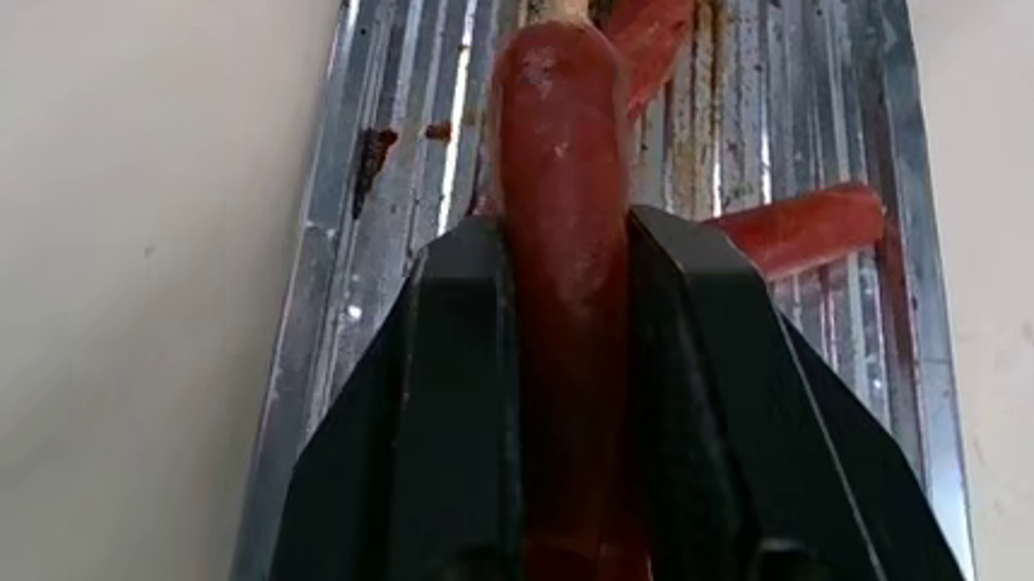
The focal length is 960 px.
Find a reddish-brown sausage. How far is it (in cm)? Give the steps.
Pixel: (789, 235)
Edge pixels: (791, 197), (811, 269)
Apparent size = √((811 - 791)² + (269 - 197)²) = 75 px
True size ≈ 1.6 cm
Distance = focal length × true size / apparent size = 960 × 1.6 / 75 = 20.5 cm
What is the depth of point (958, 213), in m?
0.225
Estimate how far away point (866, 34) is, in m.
0.237
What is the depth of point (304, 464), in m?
0.064
